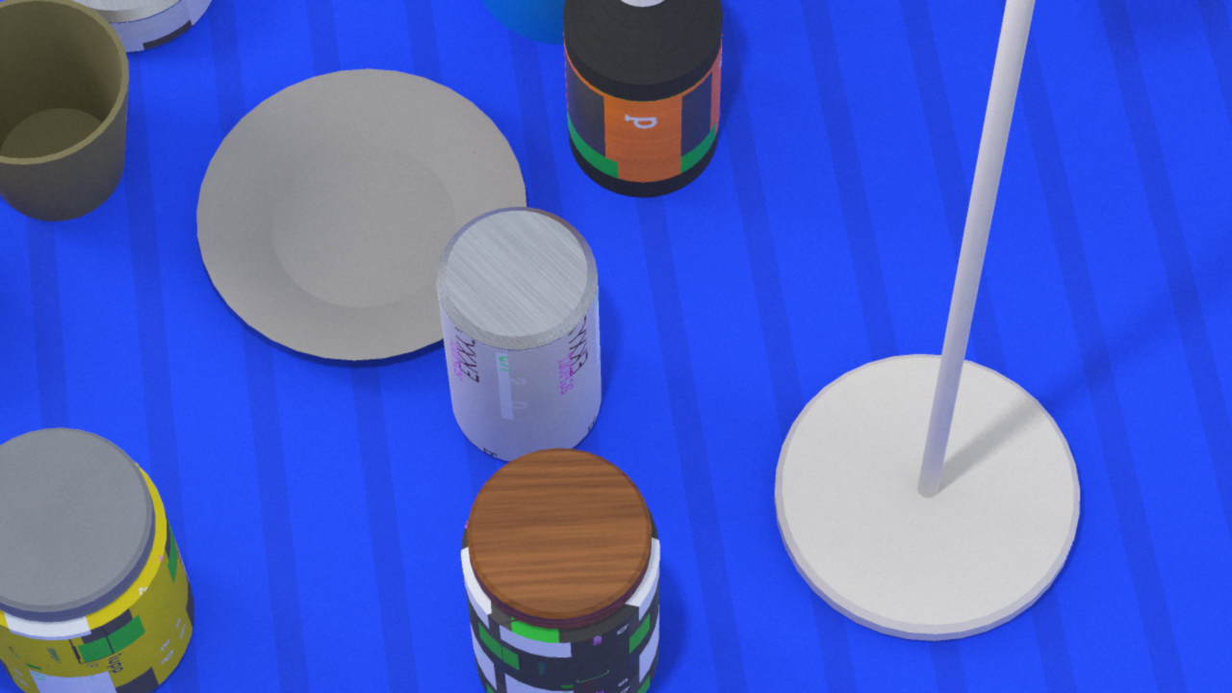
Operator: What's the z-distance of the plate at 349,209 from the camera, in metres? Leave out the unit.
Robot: 1.49
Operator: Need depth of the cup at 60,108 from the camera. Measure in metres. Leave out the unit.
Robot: 1.51
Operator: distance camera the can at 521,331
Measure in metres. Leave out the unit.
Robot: 1.33
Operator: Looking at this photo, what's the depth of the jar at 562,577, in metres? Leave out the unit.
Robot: 1.27
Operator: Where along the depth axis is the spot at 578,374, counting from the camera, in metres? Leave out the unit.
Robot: 1.38
